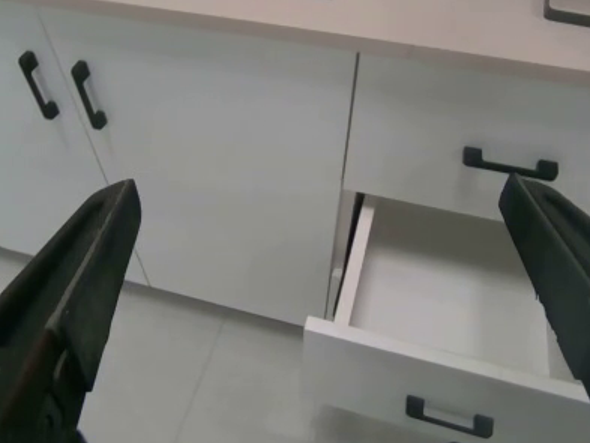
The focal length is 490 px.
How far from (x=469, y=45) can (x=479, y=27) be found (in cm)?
4.3

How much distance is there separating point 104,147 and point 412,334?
21.55 inches

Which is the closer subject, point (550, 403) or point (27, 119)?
point (550, 403)

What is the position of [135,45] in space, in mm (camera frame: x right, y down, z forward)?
(-191, -210, 582)

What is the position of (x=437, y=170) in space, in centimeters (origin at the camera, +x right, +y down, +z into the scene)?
(17.8, -6.4, 62.4)

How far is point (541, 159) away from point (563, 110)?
0.071m

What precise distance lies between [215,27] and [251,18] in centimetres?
4.1

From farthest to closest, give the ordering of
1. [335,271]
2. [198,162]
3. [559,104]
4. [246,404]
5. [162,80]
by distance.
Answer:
[246,404]
[335,271]
[198,162]
[162,80]
[559,104]

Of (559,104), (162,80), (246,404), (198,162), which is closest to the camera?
(559,104)

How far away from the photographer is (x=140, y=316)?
1151mm

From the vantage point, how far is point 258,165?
69.8 cm

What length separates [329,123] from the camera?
23.98 inches

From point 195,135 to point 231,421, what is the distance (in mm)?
630

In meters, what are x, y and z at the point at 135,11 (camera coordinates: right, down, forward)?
(-0.172, -0.226, 0.524)

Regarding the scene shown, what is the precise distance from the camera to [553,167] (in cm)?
56.5

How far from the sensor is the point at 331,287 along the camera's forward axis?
89.8 centimetres

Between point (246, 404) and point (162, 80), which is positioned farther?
point (246, 404)

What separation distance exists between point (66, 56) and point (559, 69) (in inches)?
22.37

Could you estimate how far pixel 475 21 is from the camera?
0.523 metres

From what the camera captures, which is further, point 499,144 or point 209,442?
point 209,442

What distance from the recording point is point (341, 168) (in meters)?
0.664

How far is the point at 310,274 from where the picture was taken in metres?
0.882

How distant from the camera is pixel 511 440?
0.640m
